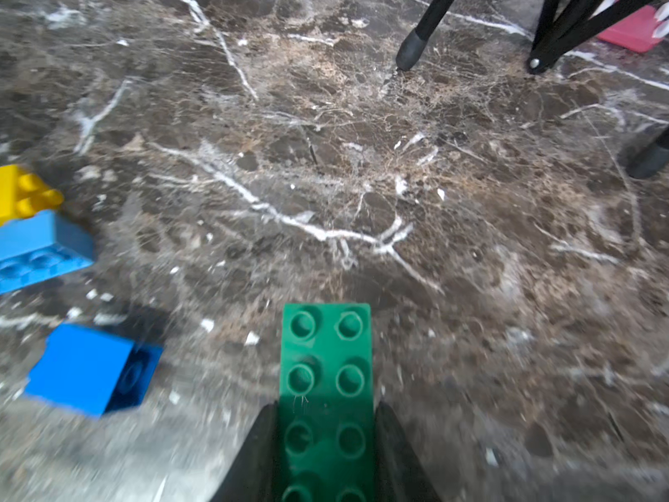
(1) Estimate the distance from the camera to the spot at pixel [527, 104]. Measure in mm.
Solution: 254
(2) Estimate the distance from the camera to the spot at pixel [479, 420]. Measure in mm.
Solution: 166
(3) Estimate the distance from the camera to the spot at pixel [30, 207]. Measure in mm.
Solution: 153
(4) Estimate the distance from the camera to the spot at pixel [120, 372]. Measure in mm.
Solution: 126
